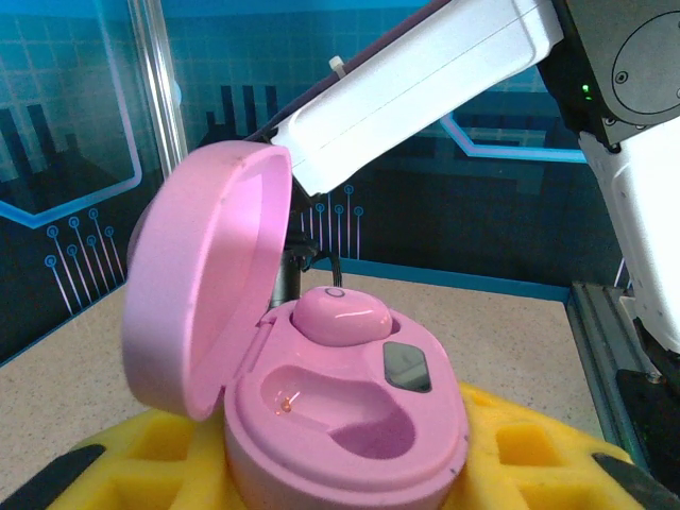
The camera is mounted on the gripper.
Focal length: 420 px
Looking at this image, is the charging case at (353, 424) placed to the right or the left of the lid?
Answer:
right
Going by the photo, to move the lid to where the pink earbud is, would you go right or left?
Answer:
right
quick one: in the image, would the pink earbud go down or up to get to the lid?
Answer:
up
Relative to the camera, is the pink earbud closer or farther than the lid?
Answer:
farther
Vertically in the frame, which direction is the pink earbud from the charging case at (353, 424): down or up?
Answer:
up
